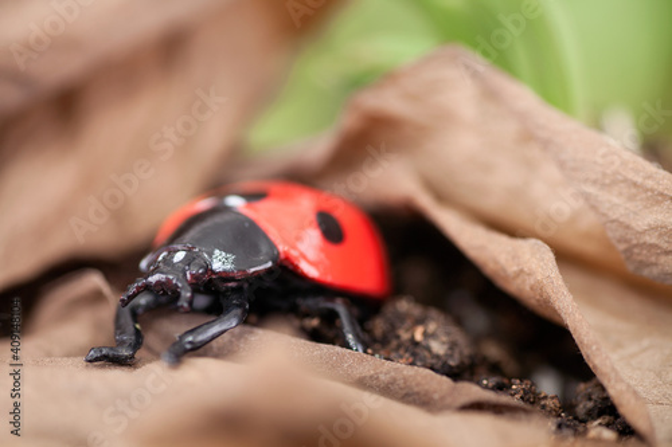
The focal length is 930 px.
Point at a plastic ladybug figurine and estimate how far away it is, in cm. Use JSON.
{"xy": [249, 259], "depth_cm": 12.3}
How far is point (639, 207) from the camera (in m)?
0.116
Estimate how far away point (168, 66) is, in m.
0.158
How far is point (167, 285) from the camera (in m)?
0.117
